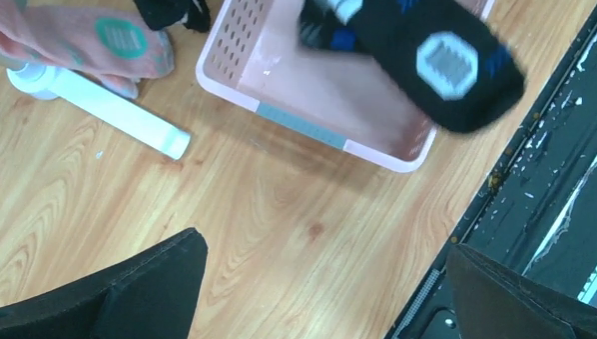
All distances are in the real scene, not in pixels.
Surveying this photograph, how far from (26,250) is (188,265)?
1.424 feet

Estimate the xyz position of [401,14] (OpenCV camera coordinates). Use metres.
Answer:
(0.073, -0.109, 0.304)

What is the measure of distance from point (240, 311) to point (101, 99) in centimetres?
26.0

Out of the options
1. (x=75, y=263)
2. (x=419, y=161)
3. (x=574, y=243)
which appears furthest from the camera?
(x=75, y=263)

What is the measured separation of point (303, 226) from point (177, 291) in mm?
317

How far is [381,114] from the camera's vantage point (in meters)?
0.433

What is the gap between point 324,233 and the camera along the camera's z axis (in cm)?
43.4

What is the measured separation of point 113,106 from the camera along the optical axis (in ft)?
1.494

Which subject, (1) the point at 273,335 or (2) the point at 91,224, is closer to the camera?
(1) the point at 273,335

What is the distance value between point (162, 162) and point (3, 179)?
7.18 inches

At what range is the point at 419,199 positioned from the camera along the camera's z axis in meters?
0.424

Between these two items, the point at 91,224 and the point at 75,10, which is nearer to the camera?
the point at 75,10

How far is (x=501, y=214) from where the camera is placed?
0.411 meters

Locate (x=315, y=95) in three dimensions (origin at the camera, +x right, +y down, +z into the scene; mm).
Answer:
(19, -75, 444)

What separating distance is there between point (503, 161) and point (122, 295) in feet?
1.328

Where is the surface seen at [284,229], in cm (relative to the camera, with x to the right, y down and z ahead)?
(-1.4, 6.1, 44.0)

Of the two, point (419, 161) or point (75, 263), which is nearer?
point (419, 161)

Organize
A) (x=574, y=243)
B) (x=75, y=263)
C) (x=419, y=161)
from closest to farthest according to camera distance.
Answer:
(x=419, y=161), (x=574, y=243), (x=75, y=263)

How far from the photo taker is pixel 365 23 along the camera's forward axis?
1.057 ft

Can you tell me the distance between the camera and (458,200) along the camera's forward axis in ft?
1.373

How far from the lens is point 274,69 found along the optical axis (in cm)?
45.2

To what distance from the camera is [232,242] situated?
447mm

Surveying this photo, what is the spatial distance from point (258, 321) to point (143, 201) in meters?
0.174
